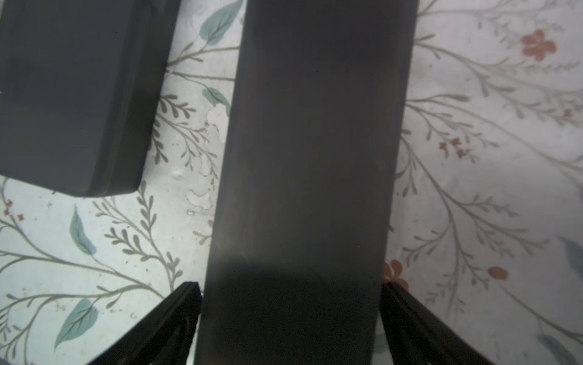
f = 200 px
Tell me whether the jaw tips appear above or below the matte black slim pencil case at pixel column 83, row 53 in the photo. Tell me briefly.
In the photo, the jaw tips are below the matte black slim pencil case at pixel column 83, row 53.
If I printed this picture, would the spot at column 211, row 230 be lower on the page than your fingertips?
No.
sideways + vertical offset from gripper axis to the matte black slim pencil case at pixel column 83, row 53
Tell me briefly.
9.6cm to the left and 9.4cm up, then it's aligned.
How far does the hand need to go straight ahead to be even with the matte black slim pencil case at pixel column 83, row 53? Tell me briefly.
The matte black slim pencil case at pixel column 83, row 53: 4.5cm.
